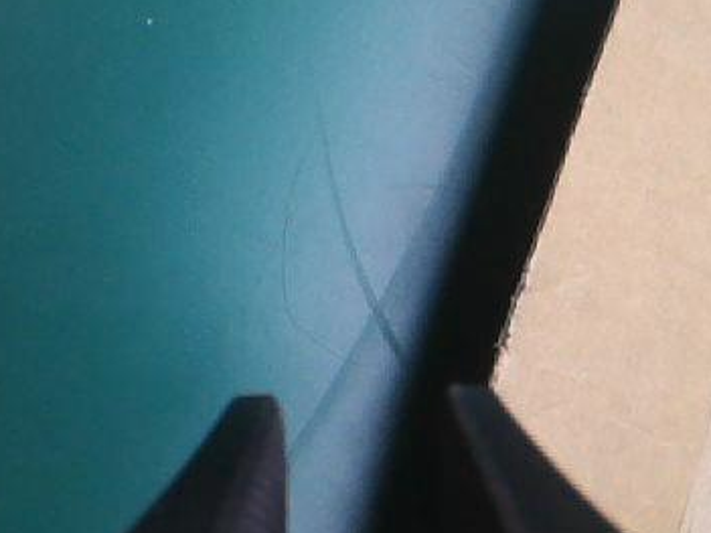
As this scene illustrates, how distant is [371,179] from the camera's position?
0.998 ft

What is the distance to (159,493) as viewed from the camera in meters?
0.289

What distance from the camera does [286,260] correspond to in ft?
0.979

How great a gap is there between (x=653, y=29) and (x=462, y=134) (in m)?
0.065

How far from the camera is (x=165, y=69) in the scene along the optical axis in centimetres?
29.4

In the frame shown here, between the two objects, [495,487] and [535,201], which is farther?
[535,201]

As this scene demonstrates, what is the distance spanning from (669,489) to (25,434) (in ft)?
0.623

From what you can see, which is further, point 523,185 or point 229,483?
point 523,185

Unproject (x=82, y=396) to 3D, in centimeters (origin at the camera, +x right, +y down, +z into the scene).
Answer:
(-7.7, 3.6, 28.6)

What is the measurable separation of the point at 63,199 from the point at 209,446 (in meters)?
0.200

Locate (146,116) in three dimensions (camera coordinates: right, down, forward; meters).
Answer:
(-0.061, -0.044, 0.293)

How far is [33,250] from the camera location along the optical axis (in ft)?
0.936

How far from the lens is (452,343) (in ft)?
1.006

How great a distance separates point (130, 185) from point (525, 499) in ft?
0.721

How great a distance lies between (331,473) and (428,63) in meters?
0.128

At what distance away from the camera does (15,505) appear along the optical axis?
0.923 feet

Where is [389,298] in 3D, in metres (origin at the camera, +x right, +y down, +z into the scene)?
(0.010, 0.010, 0.304)

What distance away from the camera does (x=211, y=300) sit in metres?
0.294

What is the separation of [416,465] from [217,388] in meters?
0.063

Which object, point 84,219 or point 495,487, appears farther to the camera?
point 84,219

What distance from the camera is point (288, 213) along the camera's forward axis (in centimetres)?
29.9
